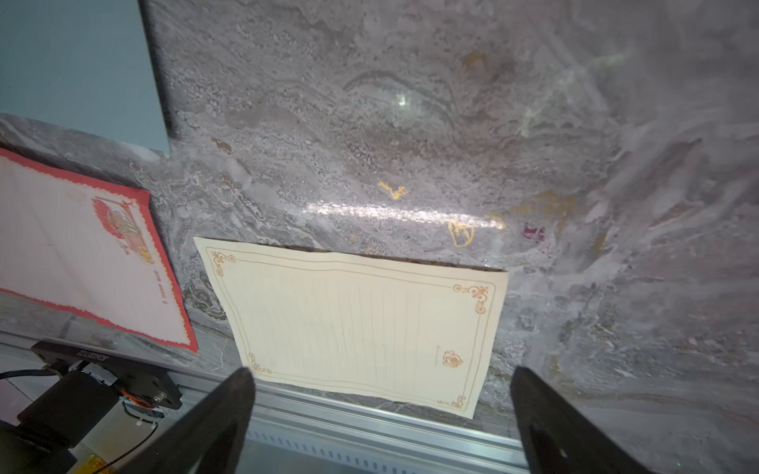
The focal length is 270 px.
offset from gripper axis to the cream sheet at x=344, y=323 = 28 millimeters to the left / 58 millimeters down
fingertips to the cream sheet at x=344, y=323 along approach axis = 88 millimeters
